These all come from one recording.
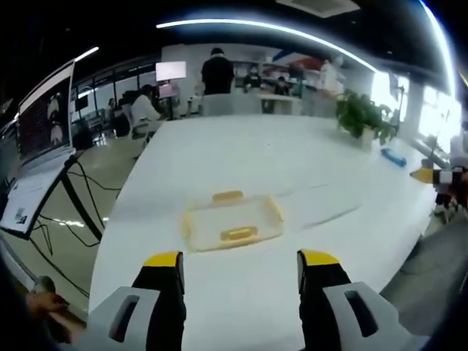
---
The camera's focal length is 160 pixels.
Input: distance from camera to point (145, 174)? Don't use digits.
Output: Forty-four centimetres.
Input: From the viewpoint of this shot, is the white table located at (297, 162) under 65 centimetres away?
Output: Yes.
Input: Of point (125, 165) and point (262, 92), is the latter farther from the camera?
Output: Yes.
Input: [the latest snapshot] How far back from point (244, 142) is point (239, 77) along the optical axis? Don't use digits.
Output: Three hundred seventy-five centimetres.
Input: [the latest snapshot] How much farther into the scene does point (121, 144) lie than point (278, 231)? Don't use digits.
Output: Two hundred eighty-eight centimetres.
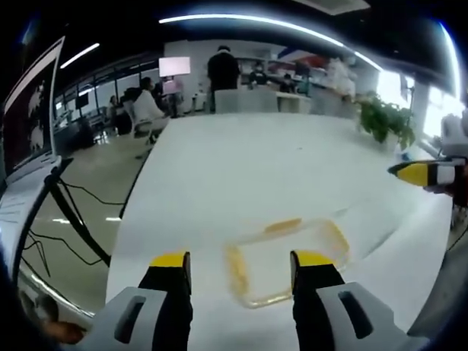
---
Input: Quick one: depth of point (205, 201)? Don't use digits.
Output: Thirty-one centimetres.
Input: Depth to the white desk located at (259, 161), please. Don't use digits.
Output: Forty-four centimetres.
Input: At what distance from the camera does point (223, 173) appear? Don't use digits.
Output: Thirty-nine centimetres.
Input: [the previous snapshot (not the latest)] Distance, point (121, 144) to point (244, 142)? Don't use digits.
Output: Three hundred eighty centimetres.
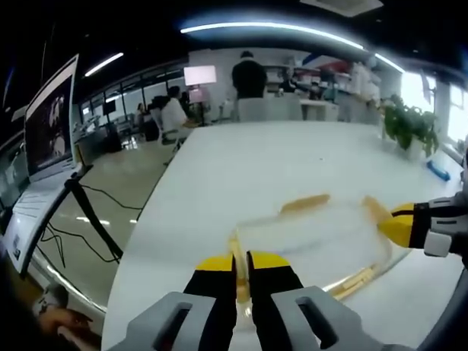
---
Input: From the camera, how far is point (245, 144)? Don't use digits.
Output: Sixty-three centimetres.
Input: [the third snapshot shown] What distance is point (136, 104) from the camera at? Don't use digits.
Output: Four hundred nineteen centimetres.
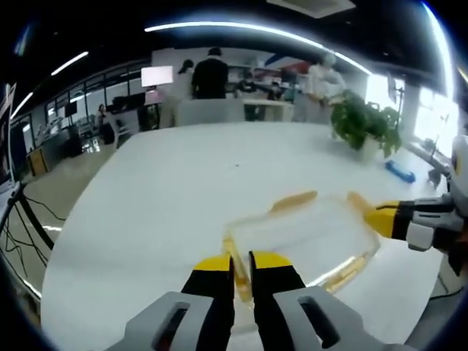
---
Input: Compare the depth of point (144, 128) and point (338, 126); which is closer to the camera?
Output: Point (338, 126).
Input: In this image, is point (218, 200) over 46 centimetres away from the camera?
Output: No.
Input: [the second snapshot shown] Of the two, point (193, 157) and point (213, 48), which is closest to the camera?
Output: Point (193, 157).
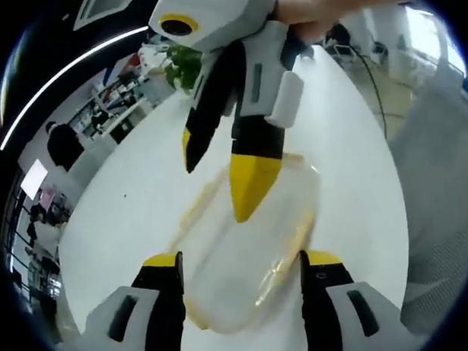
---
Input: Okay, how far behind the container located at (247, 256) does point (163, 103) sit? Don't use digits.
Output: Eighty-three centimetres.
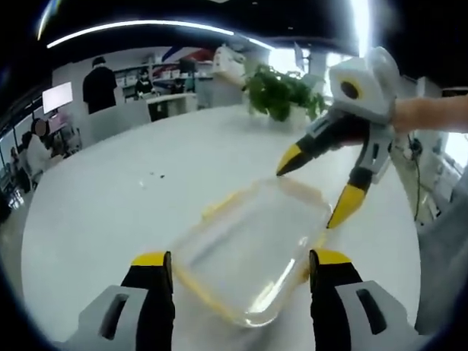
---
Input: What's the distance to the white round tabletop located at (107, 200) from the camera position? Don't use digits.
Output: Twenty-six centimetres.
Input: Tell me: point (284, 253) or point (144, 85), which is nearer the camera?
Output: Point (284, 253).
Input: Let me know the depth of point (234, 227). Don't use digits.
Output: Twenty-one centimetres.
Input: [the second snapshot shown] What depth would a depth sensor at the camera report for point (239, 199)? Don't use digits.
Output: Thirty-one centimetres.
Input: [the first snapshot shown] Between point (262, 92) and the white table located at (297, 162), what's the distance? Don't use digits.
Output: Three hundred ninety-eight centimetres.
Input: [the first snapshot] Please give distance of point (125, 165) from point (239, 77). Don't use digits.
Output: Four hundred ten centimetres.
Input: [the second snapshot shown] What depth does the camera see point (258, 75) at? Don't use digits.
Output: Three hundred sixty-one centimetres.
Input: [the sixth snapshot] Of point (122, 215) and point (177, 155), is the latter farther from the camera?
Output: Yes.
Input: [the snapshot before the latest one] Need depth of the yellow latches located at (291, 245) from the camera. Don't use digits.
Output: Seventeen centimetres.
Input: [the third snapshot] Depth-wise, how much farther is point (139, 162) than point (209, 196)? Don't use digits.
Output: Two hundred fifty-one centimetres.
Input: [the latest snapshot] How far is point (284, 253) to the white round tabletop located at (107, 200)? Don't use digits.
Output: Thirty-five centimetres.
